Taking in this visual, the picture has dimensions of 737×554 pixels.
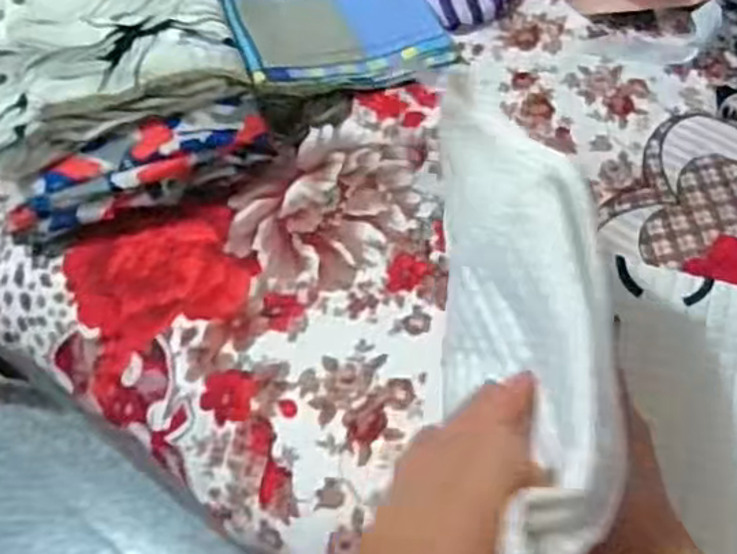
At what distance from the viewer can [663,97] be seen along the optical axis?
0.597m

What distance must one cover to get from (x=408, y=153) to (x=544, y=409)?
10.29 inches

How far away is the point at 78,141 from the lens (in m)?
0.566

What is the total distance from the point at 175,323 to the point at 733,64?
43.5cm

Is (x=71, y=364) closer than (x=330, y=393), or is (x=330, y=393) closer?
(x=330, y=393)

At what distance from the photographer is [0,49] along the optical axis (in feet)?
1.892

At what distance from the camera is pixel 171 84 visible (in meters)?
0.566

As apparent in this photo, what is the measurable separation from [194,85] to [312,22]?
0.108m

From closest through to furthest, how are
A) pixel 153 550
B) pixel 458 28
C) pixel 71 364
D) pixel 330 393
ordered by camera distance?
pixel 330 393
pixel 71 364
pixel 458 28
pixel 153 550

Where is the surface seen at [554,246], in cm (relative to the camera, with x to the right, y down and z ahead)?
(8.3, -1.3, 37.3)

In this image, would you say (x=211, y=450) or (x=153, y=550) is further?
(x=153, y=550)

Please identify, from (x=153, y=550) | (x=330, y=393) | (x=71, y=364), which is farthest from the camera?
(x=153, y=550)

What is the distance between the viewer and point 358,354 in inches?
20.68

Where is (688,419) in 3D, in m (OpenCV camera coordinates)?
(0.183, 0.082, 0.477)

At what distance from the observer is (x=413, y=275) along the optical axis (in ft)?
1.796

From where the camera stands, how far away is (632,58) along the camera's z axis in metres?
0.616

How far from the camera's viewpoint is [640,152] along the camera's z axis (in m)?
0.573

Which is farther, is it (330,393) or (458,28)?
(458,28)

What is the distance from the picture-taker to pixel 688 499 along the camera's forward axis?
1.512 feet

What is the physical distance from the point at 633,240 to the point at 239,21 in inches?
12.36

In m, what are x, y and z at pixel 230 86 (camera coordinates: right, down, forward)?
(-0.089, -0.128, 0.578)

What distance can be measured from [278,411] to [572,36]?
1.151 ft

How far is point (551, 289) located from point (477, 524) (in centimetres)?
10.3
